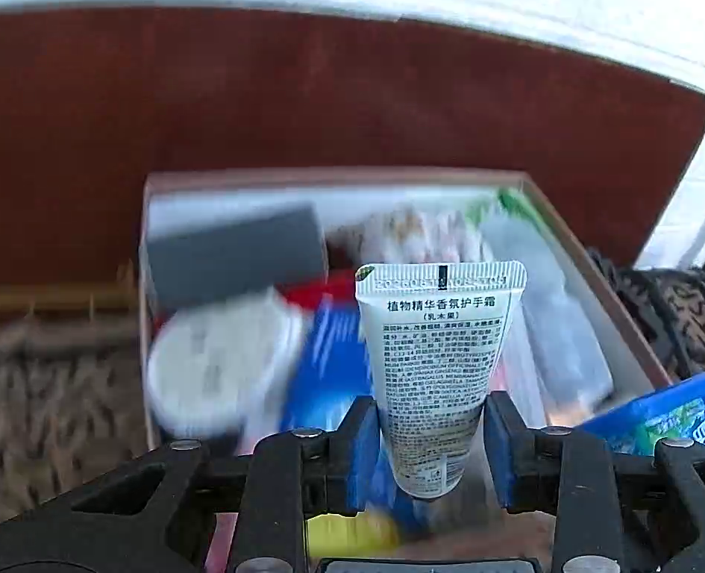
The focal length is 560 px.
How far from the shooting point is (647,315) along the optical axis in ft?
1.642

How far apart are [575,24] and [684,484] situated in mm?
439

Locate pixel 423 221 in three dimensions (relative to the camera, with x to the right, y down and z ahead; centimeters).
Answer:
(4.1, -3.8, 32.4)

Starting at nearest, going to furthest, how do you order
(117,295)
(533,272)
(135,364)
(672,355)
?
(533,272)
(135,364)
(117,295)
(672,355)

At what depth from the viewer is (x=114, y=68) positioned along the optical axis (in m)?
0.302

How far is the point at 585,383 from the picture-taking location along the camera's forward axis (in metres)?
0.295

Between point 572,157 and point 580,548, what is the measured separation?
450mm

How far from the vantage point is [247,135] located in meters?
0.362

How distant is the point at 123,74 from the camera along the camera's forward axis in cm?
30.7

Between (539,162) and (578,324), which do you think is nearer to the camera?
(578,324)

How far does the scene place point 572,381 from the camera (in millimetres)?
295

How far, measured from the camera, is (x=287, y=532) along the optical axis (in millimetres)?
71

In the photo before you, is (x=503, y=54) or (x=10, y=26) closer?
(x=10, y=26)

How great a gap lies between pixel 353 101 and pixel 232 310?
0.169m

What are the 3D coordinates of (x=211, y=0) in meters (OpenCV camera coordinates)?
(-0.089, -0.169, 0.296)

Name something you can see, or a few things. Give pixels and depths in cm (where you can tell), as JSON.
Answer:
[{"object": "white hand cream tube", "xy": [439, 365]}, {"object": "open cardboard box", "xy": [598, 291], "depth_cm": 36.6}, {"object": "dark red headboard", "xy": [180, 104], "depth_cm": 33.2}]

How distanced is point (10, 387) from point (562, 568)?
0.398m

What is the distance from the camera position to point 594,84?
0.406 metres
